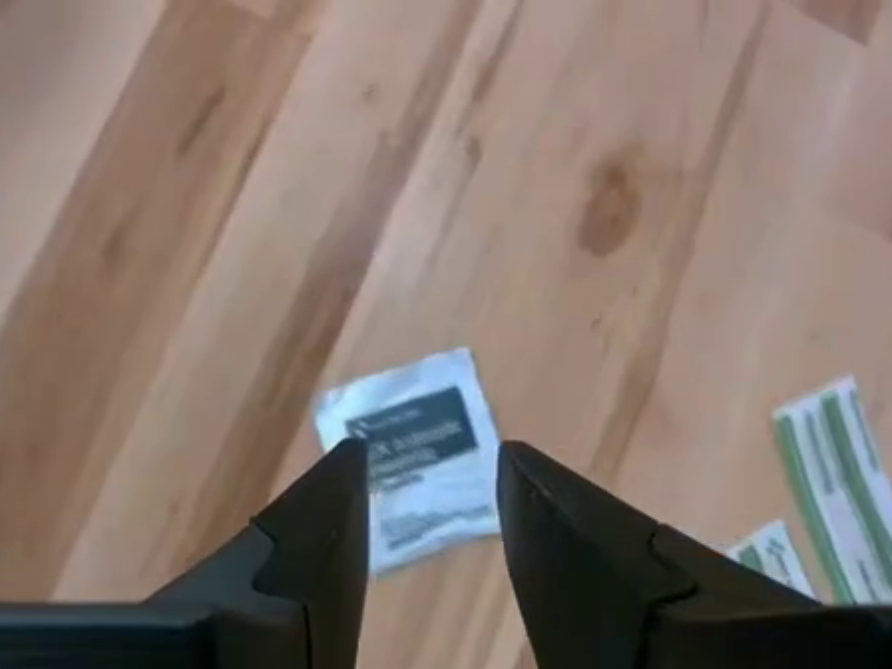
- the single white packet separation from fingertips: 85 millimeters.
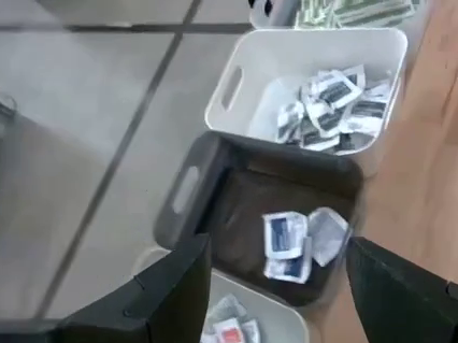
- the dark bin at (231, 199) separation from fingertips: 332 millimeters.
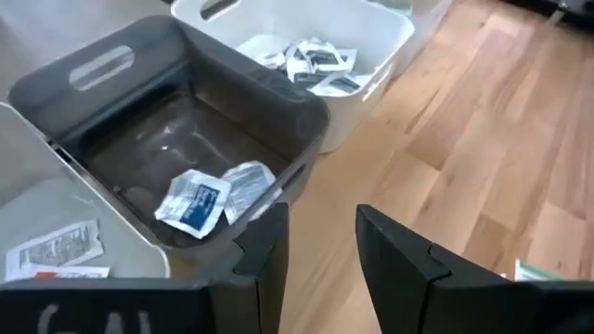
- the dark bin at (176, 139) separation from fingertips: 226 millimeters.
